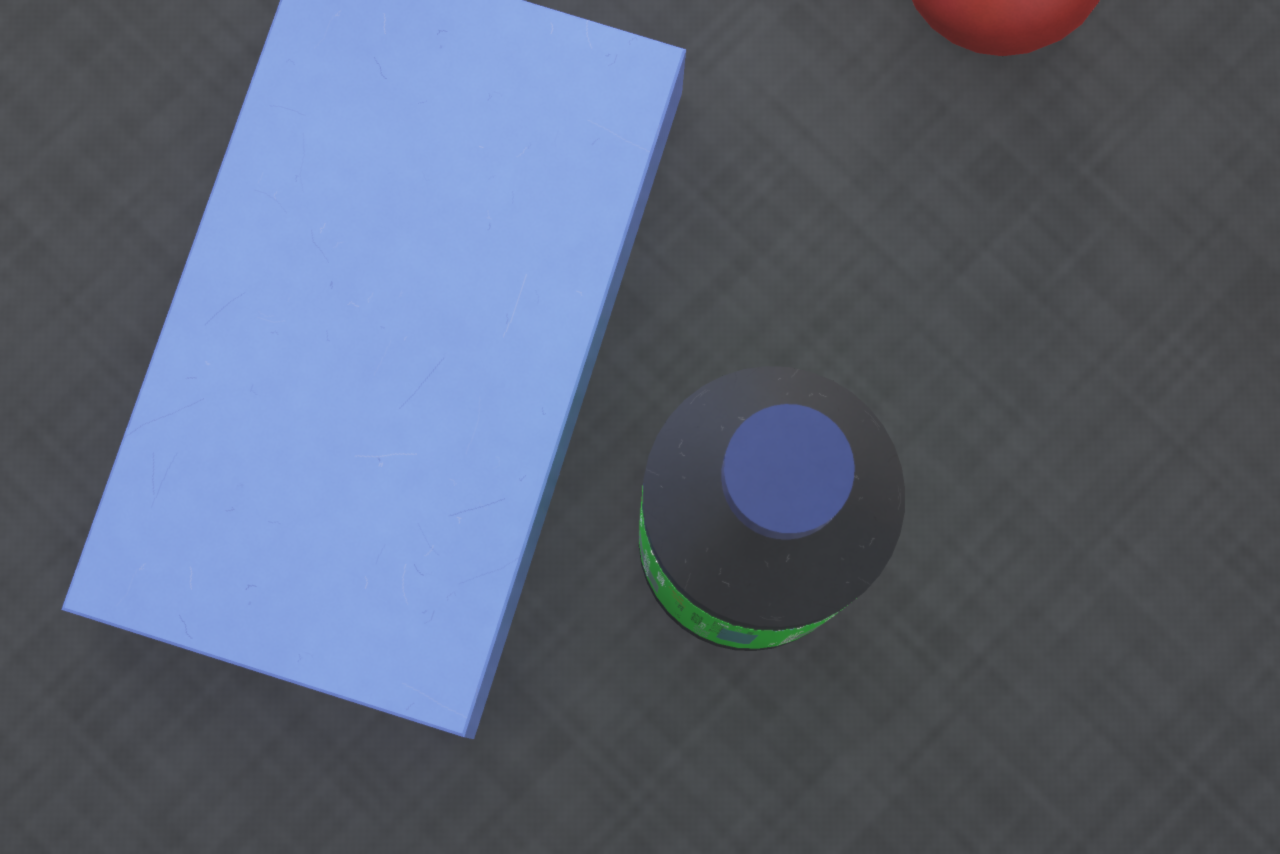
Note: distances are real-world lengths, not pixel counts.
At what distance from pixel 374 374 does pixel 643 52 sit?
124 millimetres

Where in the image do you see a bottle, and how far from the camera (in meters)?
(767, 507), 0.470 meters

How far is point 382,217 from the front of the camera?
59.5 cm

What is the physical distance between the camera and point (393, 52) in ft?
1.981

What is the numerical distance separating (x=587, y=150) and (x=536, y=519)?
10.9cm

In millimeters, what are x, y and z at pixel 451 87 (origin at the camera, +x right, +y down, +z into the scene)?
(-55, -100, 602)

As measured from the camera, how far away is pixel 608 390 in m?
0.629

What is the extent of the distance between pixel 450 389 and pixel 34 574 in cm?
14.3

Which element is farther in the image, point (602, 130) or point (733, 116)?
point (733, 116)

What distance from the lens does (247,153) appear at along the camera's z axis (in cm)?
59.8

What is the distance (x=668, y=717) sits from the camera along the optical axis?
24.14 inches

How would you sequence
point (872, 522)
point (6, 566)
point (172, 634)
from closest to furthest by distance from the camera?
point (872, 522)
point (172, 634)
point (6, 566)

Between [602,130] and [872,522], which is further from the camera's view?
[602,130]

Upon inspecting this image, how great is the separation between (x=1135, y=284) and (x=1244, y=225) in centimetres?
4.0

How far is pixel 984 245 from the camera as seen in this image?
638 mm

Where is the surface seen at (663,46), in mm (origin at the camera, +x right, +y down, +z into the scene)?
(7, -112, 605)

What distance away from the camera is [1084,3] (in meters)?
0.607

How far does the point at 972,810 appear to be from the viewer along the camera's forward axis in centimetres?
61.0
